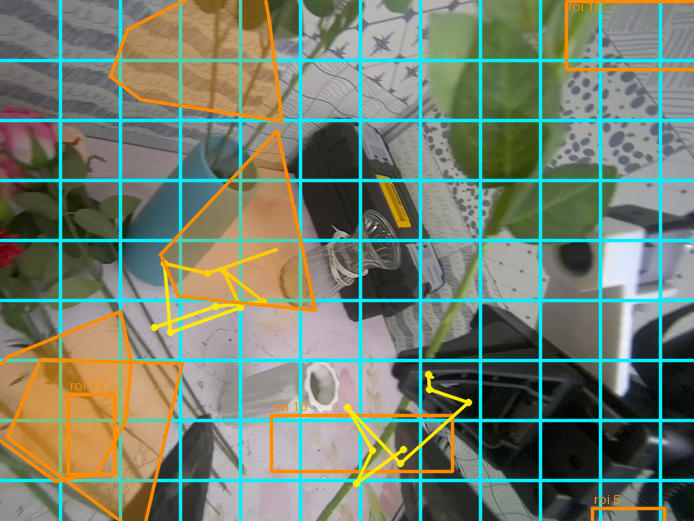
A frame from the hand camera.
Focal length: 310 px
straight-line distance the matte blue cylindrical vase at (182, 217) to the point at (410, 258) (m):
0.447
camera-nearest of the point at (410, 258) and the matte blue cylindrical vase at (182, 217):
matte blue cylindrical vase at (182, 217)
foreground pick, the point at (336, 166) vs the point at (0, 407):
point at (0, 407)
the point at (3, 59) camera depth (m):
0.298
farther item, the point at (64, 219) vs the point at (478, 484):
point at (478, 484)
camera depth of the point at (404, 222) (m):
0.691
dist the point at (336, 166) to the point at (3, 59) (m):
0.531
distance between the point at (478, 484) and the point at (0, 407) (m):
0.924
